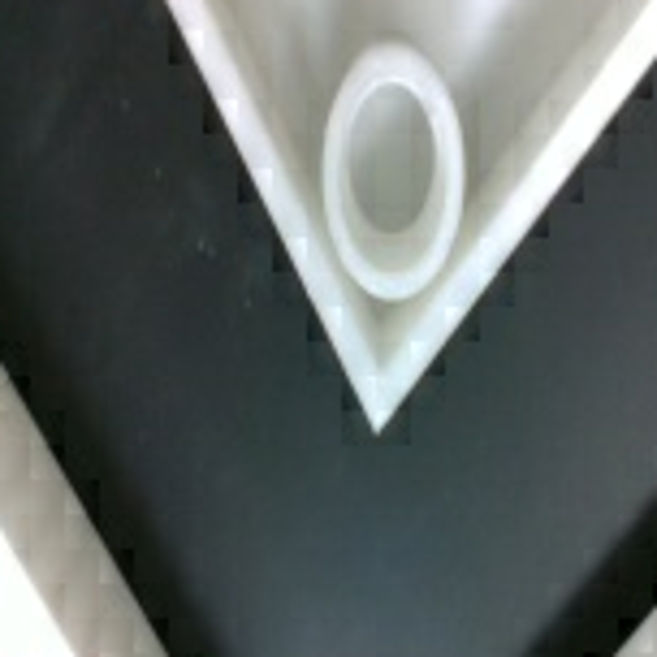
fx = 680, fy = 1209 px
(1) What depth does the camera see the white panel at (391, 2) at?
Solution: 17.2 cm
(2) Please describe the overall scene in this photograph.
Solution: A white, open-topped object with a pointed corner extends into view from the top, and a white ring-shaped piece sits inside it. The surface around it is dark and mostly plain. Pale edges of other objects are visible at the lower left and lower right corners.
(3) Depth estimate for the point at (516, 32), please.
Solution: 17.2 cm
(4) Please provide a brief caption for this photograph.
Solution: White ring inside a pointed tray corner
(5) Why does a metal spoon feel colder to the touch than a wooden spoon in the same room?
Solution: Metal conducts heat away from the hand more quickly than wood does.
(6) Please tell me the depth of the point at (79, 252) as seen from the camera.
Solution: 18.7 cm
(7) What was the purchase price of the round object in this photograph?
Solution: The photograph does not show its price.
